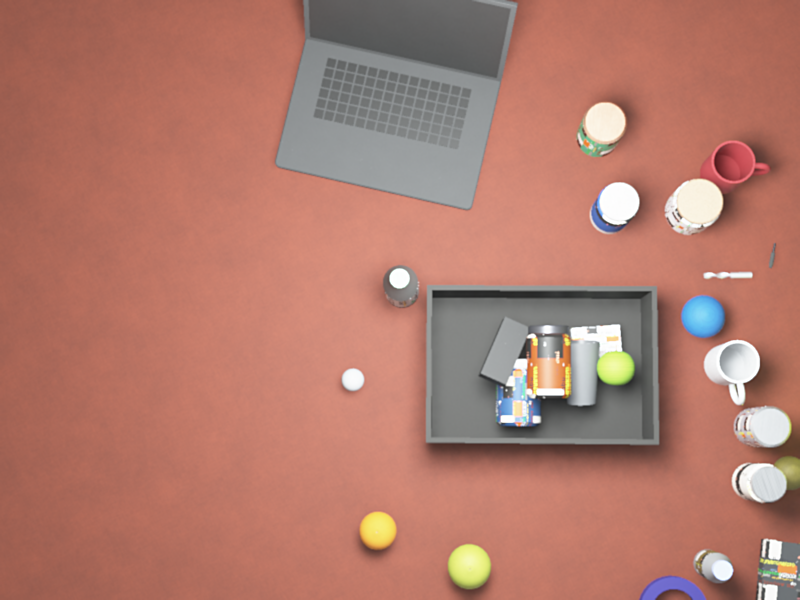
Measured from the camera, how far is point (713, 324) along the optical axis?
7.016ft

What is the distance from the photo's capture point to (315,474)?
2.20m

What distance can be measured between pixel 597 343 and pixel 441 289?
0.28 m

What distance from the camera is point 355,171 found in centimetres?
224.1

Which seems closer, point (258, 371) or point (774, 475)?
point (774, 475)

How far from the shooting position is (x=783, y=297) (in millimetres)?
2208

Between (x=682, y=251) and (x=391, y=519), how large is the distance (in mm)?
688

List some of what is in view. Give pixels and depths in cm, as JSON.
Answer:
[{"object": "mug", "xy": [731, 166], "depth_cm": 223.2}, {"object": "jar", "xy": [759, 482], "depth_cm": 204.7}]

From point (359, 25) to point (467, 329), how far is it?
560 millimetres

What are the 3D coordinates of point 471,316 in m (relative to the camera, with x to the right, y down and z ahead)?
(0.125, 0.029, 2.216)

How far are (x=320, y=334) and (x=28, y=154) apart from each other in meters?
0.62

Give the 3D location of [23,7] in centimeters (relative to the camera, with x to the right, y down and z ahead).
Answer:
(-68.4, -53.2, 230.4)

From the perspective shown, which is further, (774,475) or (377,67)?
(377,67)

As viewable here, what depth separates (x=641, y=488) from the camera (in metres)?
2.18

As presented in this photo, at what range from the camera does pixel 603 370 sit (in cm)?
209.8

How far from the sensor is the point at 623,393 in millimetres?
2194

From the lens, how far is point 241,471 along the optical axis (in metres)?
2.20
